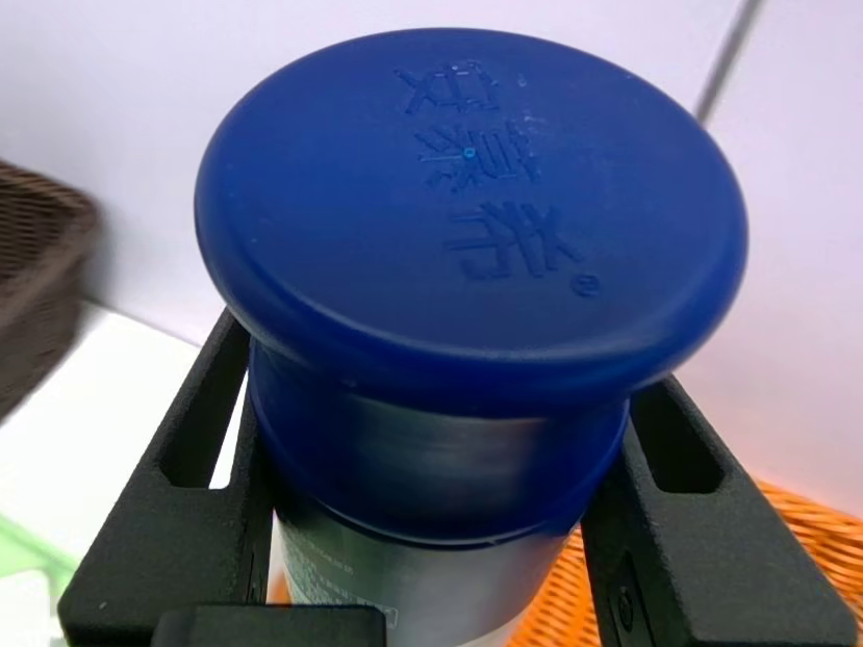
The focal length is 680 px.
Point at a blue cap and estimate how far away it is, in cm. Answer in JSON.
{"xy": [472, 223], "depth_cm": 6.2}
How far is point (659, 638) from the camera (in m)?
0.067
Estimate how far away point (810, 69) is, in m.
0.230
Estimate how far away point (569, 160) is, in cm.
6.7
